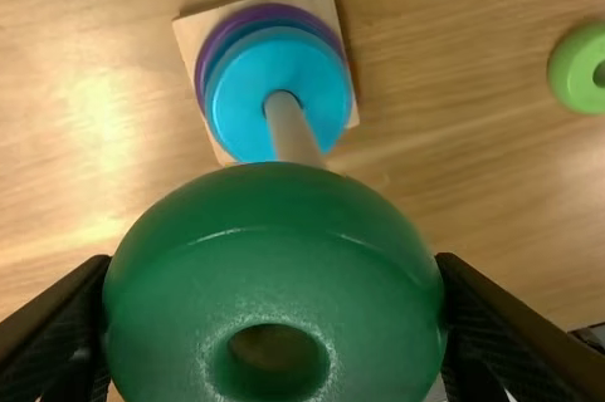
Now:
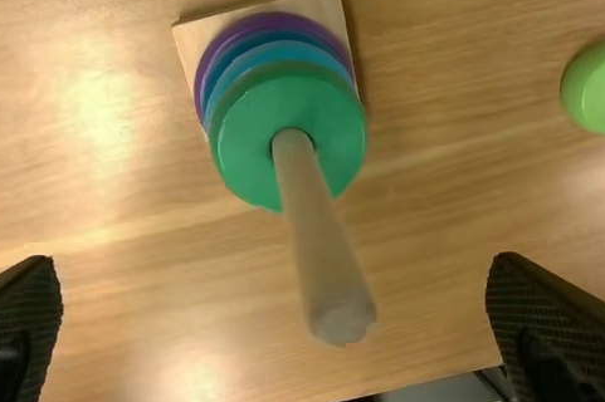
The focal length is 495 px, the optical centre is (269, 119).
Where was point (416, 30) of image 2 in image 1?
[406, 19]
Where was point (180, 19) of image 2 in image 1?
[180, 14]
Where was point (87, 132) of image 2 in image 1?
[94, 126]
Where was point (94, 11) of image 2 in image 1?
[99, 10]
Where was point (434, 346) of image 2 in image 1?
hidden
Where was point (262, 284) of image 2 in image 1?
hidden
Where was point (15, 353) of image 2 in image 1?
on the gripper
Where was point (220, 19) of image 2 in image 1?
[218, 12]
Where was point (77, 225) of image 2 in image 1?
[86, 218]
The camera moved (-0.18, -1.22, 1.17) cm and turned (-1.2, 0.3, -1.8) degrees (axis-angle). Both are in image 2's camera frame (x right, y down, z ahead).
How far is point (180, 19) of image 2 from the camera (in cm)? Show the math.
Match in image 1: (180, 14)
Lens distortion: small
With the camera's turn undone = (180, 14) rotated by (1.2, -0.3, 1.8) degrees = (180, 0)
Parallax in y = 0 - 19 = -19 px
Pixels from centre = 0 - 119 = -119 px
Depth = (focal length × move down - pixels from centre × move ahead) / parallax = (495 × (-1.22) - (-119) × 1.17) / (-19) = (-603.9 - (-139.23)) / (-19) = -464.67 / (-19) = 24.5 cm
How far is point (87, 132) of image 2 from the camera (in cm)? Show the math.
Match in image 1: (94, 126)
Lens distortion: small
With the camera's turn undone = (94, 126) rotated by (1.2, -0.3, 1.8) degrees = (91, 110)
Parallax in y = 110 - 132 = -22 px
Pixels from centre = 110 - 119 = -9 px
Depth = (focal length × move down - pixels from centre × move ahead) / parallax = (495 × (-1.22) - (-9) × 1.17) / (-22) = (-603.9 - (-10.53)) / (-22) = -593.37 / (-22) = 27.0 cm
